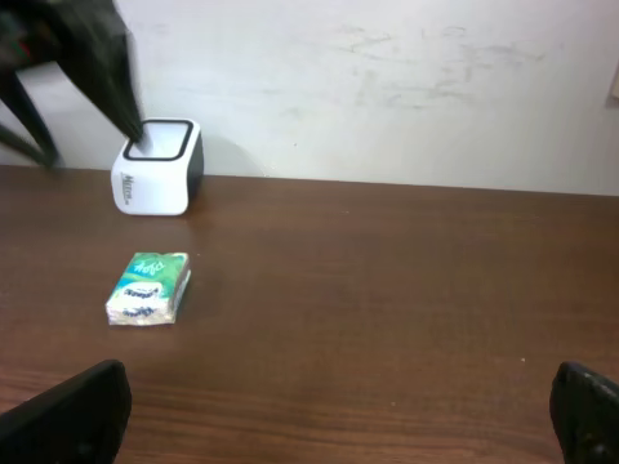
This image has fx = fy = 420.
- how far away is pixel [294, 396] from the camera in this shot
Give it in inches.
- 11.6in.
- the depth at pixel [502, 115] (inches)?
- 21.9in.
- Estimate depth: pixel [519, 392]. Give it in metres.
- 0.294m.
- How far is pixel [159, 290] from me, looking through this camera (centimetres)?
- 35.2cm.
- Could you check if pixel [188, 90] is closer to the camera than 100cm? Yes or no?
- Yes.
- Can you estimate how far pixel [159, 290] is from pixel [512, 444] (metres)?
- 0.284m.
